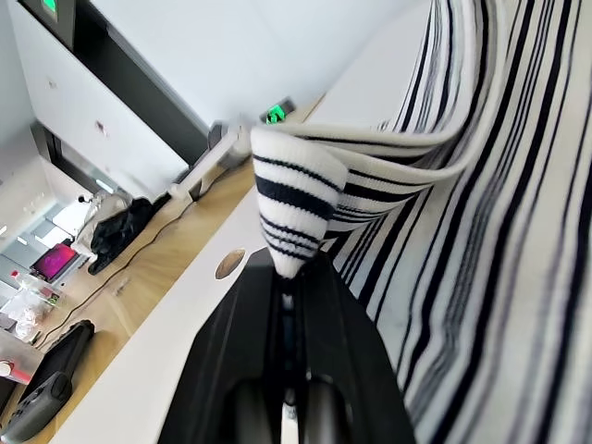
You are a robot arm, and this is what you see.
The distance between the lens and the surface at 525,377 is 10.7 cm.
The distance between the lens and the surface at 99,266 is 106.9 cm.
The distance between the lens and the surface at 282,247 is 6.8 cm.
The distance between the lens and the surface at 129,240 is 105.2 cm.
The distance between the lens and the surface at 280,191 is 6.3 cm.
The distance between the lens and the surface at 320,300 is 6.3 cm.
